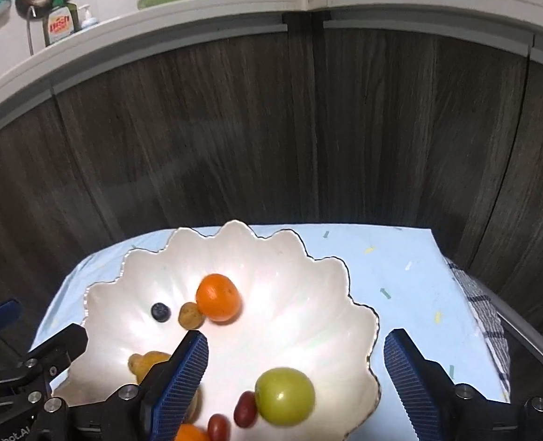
nearer of the point at (191, 270) and the point at (159, 94)	point at (191, 270)
the point at (149, 269) distance from viewpoint (centimeters)	29.5
sensor-to-point at (171, 278) distance (centimeters)	30.1
the point at (463, 346) camera distance (centimeters)	21.1
the point at (167, 86) depth (from camera) (centimeters)	39.5
lens-to-point at (430, 59) distance (centimeters)	27.5
real distance the point at (463, 346) to the point at (159, 94) (centimeters)	51.3
